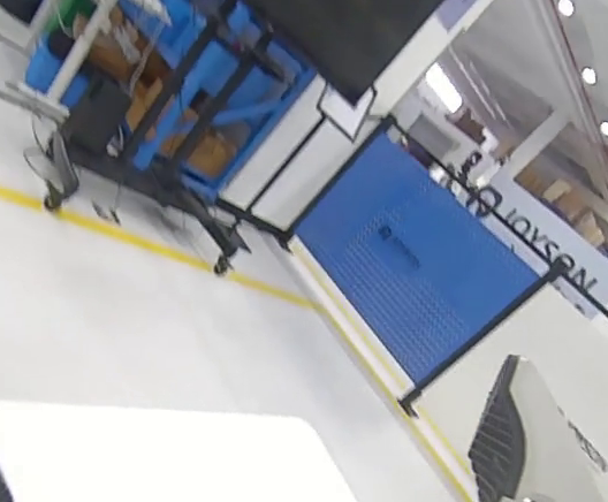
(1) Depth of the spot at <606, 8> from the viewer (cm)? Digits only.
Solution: 600.5
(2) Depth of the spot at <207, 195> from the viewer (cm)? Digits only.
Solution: 332.6
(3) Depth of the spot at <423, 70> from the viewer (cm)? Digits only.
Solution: 379.9
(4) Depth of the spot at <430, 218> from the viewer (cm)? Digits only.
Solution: 359.5
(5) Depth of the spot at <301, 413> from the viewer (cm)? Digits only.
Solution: 234.8
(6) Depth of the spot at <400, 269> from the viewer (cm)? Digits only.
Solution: 363.3
